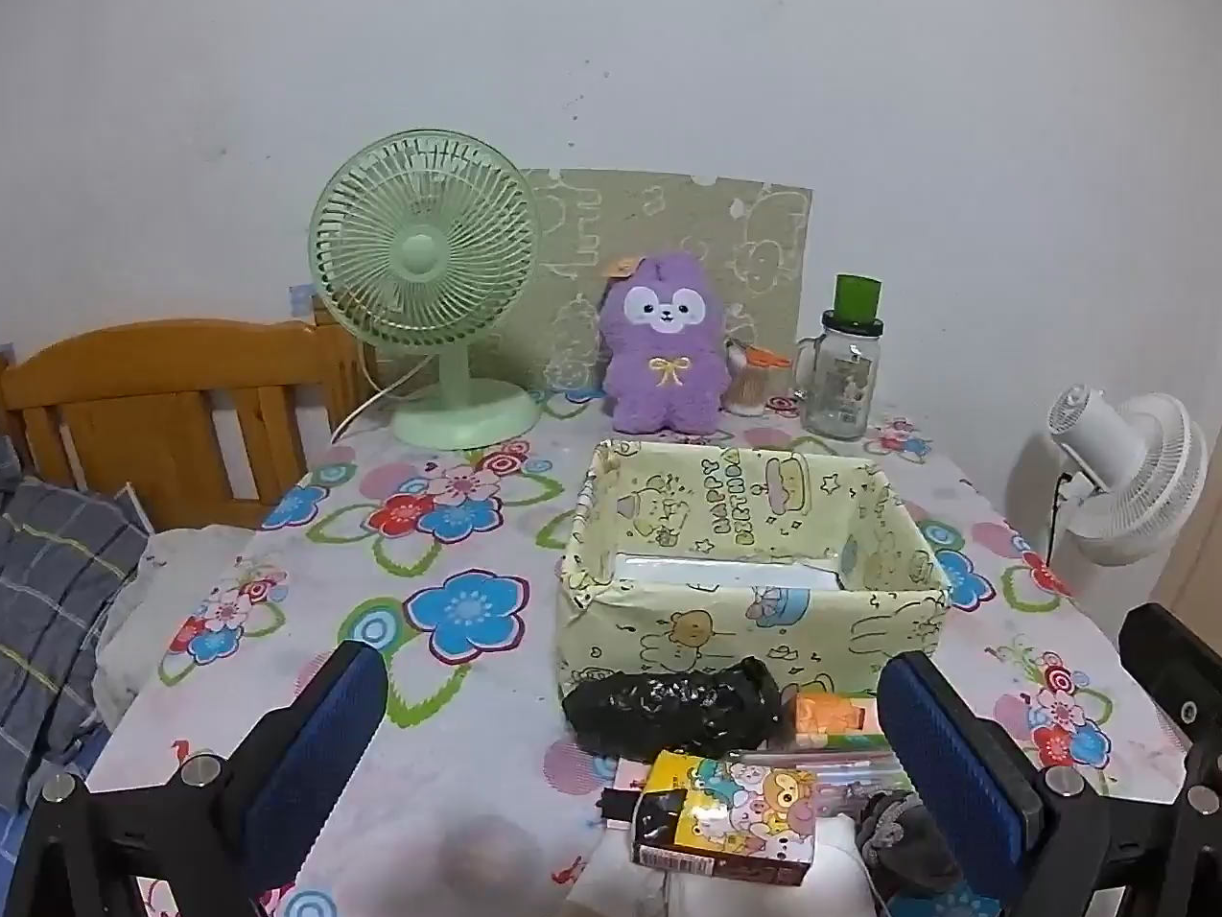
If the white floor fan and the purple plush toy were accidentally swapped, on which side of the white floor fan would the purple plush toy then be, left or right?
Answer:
Right.
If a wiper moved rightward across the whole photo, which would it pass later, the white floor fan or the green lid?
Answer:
The white floor fan.
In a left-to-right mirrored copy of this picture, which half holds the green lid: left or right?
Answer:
Left.
